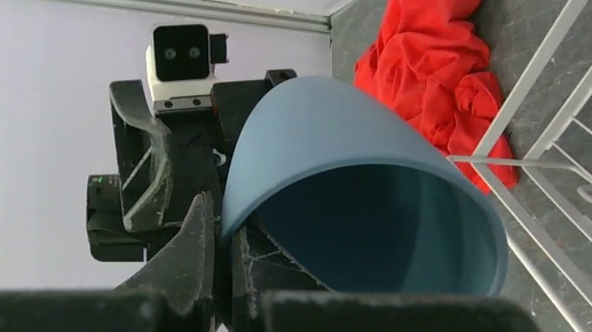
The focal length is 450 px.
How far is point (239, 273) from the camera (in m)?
0.086
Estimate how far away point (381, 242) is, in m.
0.165
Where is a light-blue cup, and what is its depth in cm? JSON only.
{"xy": [352, 191], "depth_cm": 17.9}
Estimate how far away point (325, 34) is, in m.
0.986
